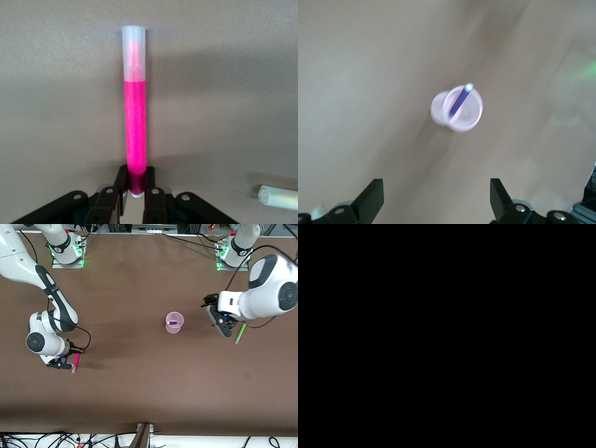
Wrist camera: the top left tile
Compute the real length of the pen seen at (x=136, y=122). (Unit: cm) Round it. 13 cm end to end.
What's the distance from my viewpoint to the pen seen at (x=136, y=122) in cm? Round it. I'd estimate 13 cm.
